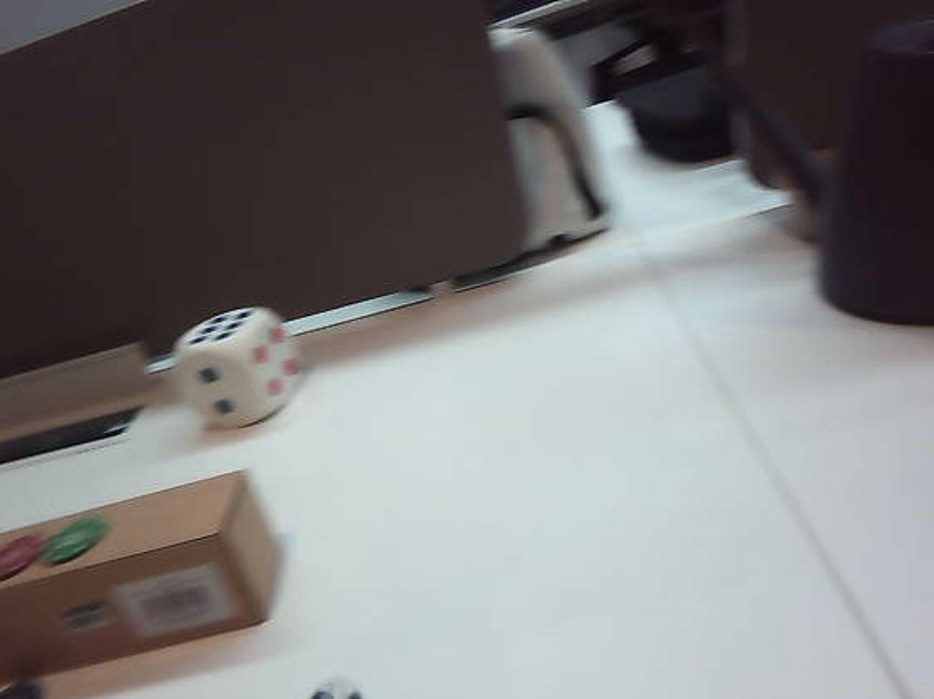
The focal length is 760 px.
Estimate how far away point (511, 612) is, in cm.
39.0
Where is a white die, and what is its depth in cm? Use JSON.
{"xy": [236, 368], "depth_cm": 64.2}
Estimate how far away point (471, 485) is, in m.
0.497
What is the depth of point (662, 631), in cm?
35.3
